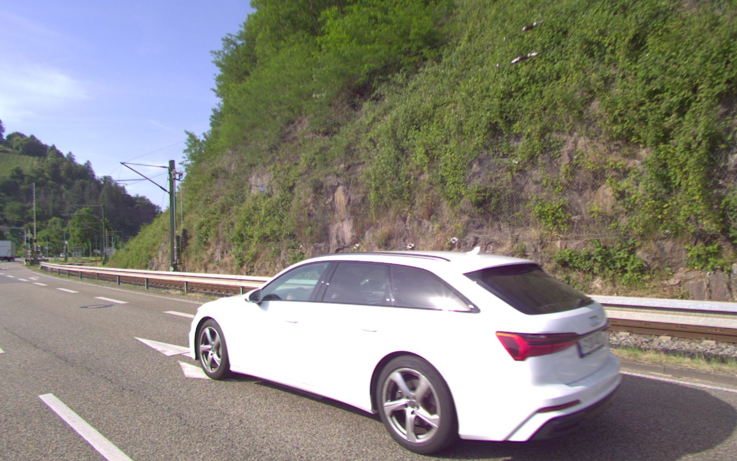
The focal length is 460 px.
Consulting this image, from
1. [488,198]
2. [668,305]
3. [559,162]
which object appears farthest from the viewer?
[488,198]

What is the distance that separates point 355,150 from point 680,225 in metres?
14.0

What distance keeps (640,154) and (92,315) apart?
14670mm

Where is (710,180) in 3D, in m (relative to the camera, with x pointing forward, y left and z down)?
(11.62, -8.50, -1.19)

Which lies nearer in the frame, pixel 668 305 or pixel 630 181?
pixel 668 305

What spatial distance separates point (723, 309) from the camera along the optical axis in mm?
2320

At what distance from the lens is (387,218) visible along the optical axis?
61.8 ft

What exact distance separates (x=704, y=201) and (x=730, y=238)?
107 centimetres

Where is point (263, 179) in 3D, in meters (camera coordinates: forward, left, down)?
(25.66, 5.93, -2.77)

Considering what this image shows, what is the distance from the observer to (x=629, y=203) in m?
13.1

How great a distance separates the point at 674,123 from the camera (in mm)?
12074

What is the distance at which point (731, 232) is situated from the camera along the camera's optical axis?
11.6 metres

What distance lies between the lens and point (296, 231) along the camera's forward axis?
2174 centimetres

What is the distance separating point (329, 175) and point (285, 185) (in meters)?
3.95

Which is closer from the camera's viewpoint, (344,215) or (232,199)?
(344,215)

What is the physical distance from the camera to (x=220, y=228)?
90.1 feet

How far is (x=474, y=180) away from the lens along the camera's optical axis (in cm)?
1566

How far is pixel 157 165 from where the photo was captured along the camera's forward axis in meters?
30.8

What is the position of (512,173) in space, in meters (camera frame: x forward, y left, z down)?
(14.98, -4.64, -1.78)

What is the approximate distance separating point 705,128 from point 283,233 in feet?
53.2

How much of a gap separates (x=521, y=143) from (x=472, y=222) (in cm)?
292

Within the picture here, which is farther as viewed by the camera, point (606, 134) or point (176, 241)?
point (176, 241)

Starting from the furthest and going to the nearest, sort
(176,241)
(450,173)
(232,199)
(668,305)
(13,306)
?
(176,241)
(232,199)
(450,173)
(13,306)
(668,305)
